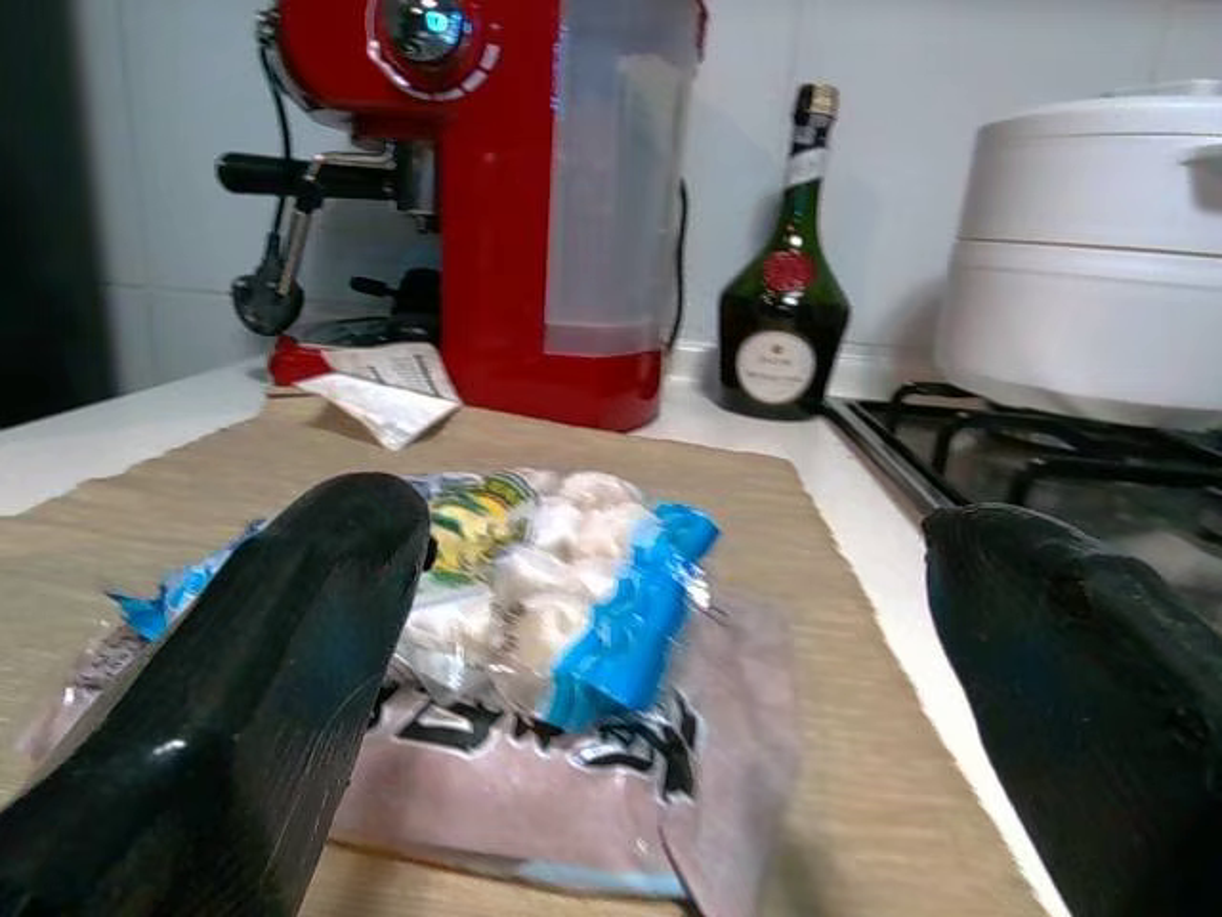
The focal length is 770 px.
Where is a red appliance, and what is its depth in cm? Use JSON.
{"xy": [520, 125], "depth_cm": 42.6}
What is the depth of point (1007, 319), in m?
0.45
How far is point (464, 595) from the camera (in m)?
0.16
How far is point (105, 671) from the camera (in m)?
0.15
